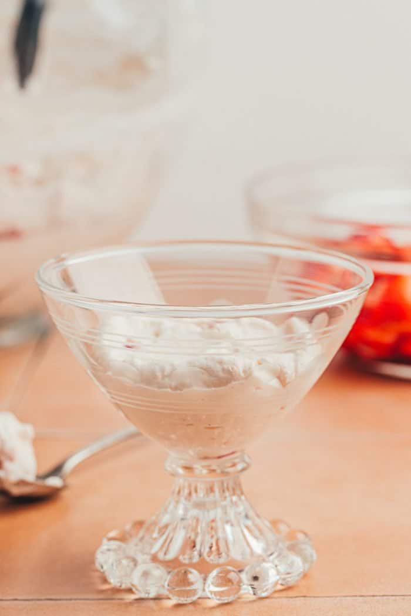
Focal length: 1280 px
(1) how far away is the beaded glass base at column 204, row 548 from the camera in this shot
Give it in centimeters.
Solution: Around 37.4 cm.
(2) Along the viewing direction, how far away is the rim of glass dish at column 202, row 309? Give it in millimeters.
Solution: Around 336 mm.
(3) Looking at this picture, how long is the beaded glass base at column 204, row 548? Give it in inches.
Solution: Around 2.5 in.
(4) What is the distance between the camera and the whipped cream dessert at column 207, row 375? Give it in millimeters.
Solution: Around 344 mm.
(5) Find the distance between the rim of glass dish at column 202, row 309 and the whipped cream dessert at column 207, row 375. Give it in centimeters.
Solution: Around 2.0 cm.
